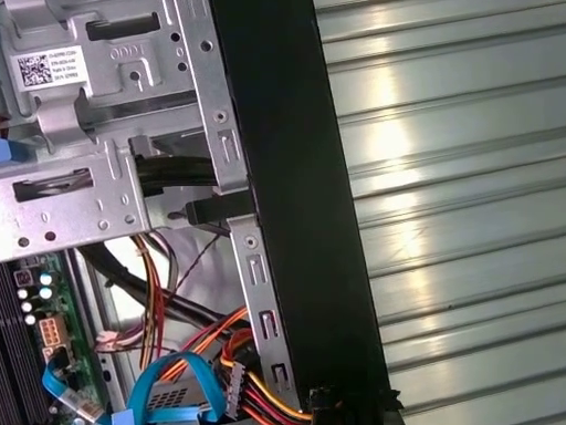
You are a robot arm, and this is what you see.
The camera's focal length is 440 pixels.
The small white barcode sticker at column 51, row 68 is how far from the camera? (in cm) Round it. 16
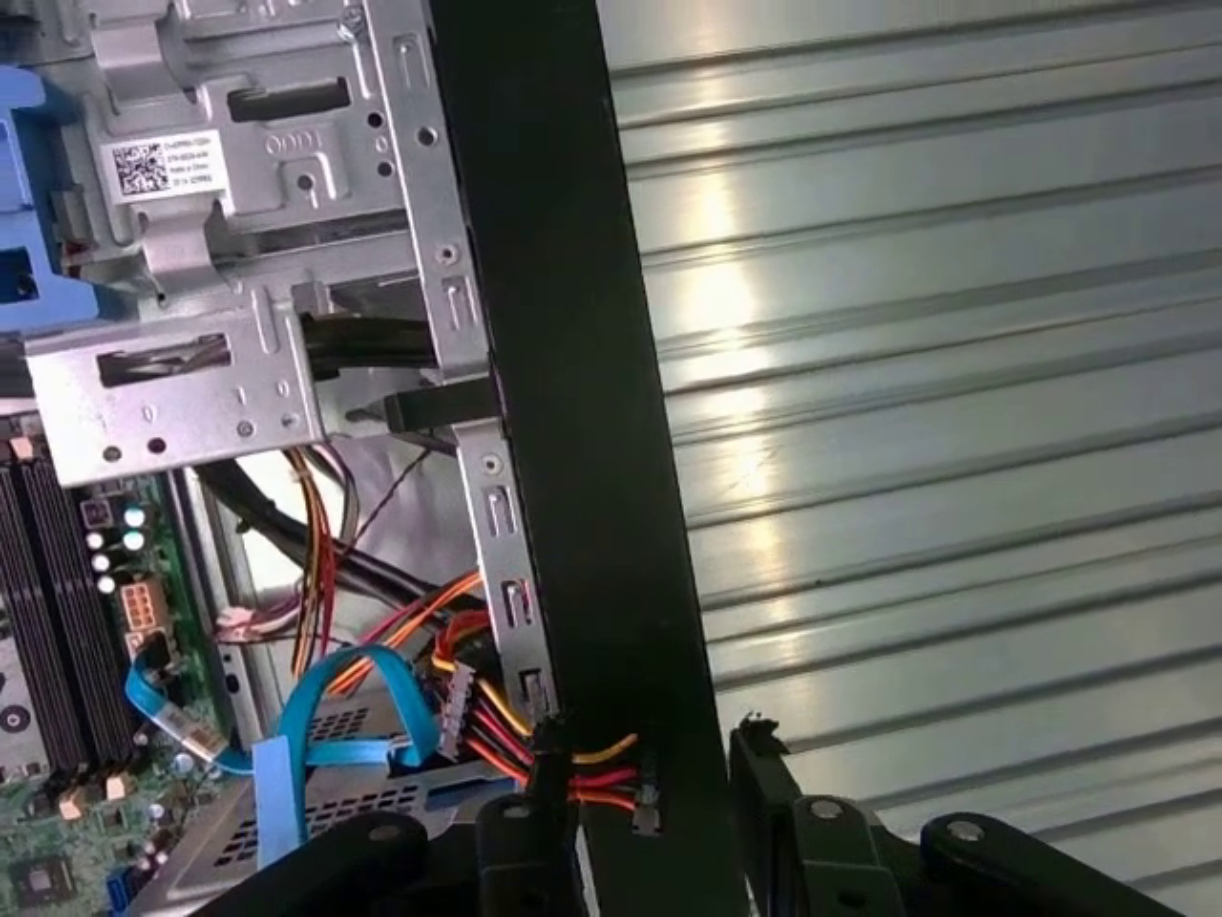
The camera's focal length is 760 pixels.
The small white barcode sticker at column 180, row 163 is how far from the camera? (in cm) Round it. 17
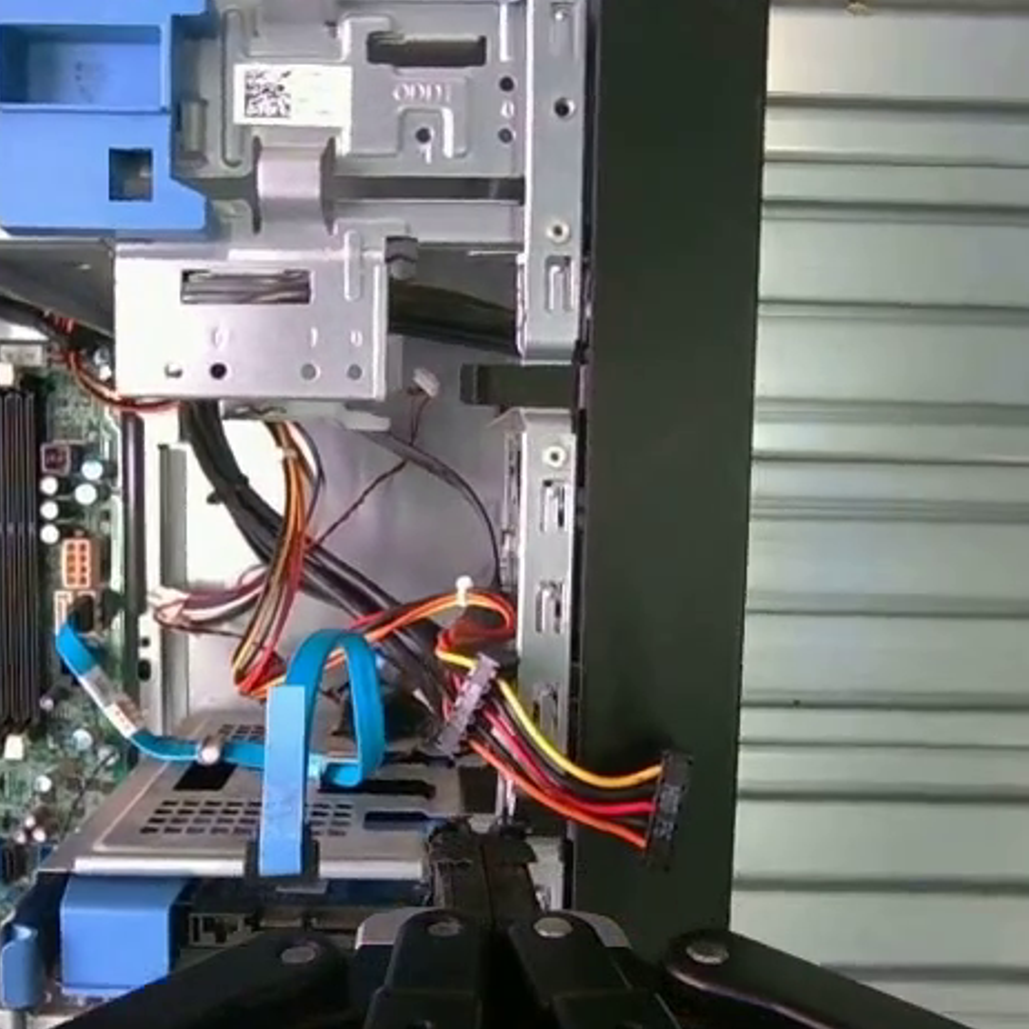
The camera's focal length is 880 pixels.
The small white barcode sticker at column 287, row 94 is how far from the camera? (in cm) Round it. 19
